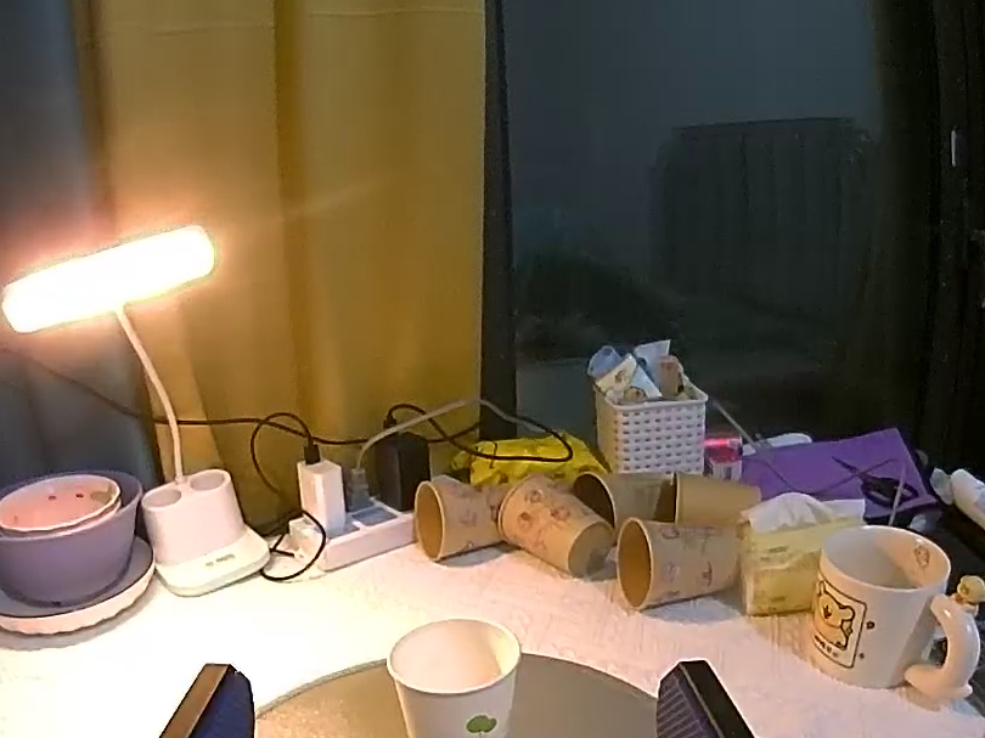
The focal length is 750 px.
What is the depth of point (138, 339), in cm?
55.1
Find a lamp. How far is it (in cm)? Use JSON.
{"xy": [204, 548], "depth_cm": 67.1}
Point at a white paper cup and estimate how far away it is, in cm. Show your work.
Pixel: (448, 664)
Edges: (399, 697), (510, 712)
Size in the image = √((510 − 399)² + (712 − 697)²) = 112 px
Real size ≈ 5.9 cm
Distance from the camera = focal length × real size ÷ size in the image = 750 × 5.9 ÷ 112 = 39.5 cm
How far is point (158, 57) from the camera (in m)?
0.529
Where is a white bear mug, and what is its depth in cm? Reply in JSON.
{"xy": [879, 603], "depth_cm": 42.3}
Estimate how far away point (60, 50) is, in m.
0.471
